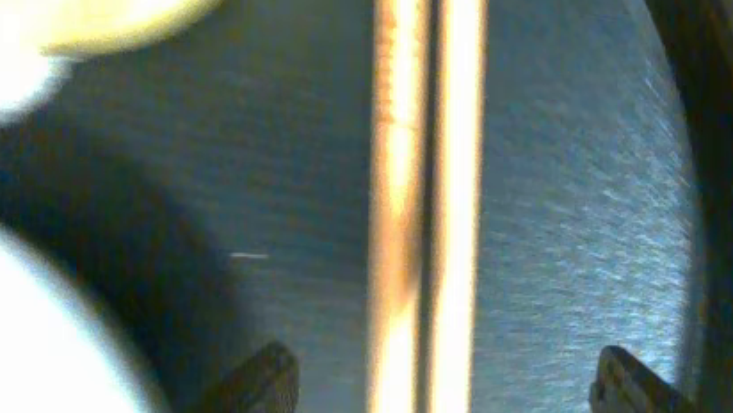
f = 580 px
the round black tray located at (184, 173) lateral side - left
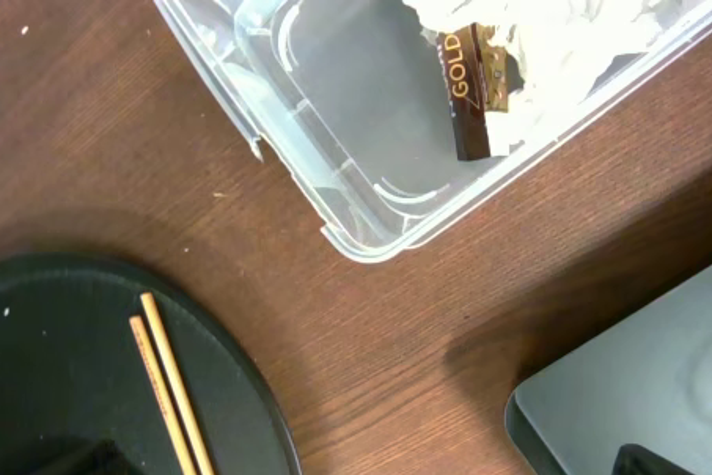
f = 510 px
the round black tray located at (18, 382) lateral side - left
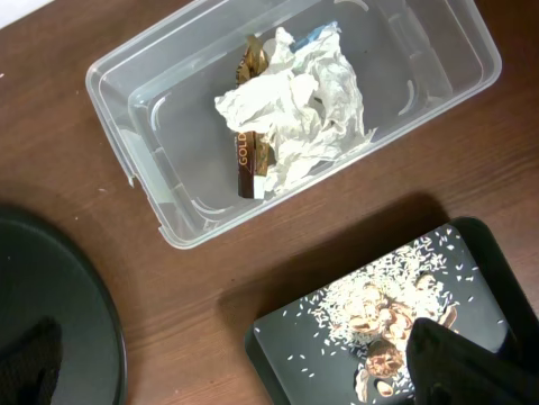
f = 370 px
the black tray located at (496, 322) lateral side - right
